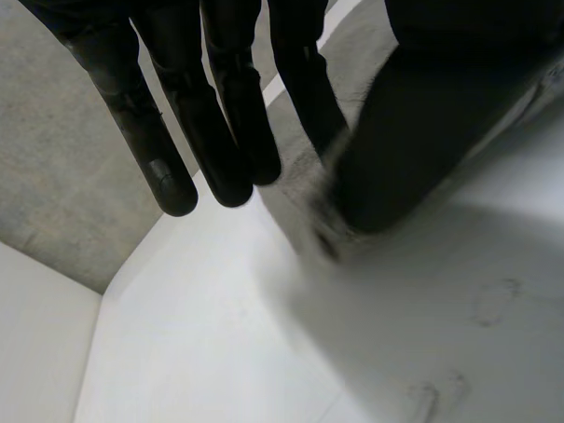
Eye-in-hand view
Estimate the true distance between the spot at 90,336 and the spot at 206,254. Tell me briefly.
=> The straight-line distance between the spot at 90,336 and the spot at 206,254 is 28.0 centimeters.
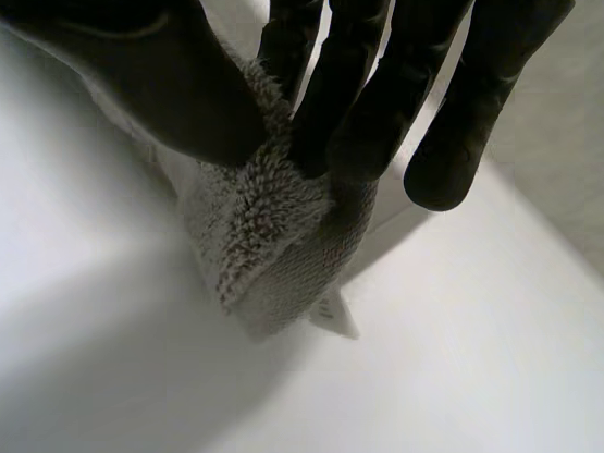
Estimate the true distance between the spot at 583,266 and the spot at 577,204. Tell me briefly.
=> The straight-line distance between the spot at 583,266 and the spot at 577,204 is 8.9 centimeters.
